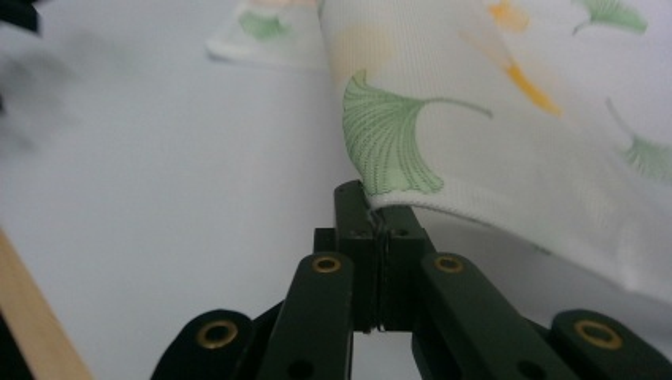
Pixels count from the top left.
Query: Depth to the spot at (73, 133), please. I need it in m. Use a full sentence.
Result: Relative to the camera, the spot at (73, 133) sits at a depth of 0.274 metres.
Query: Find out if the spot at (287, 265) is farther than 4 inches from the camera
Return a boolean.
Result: True
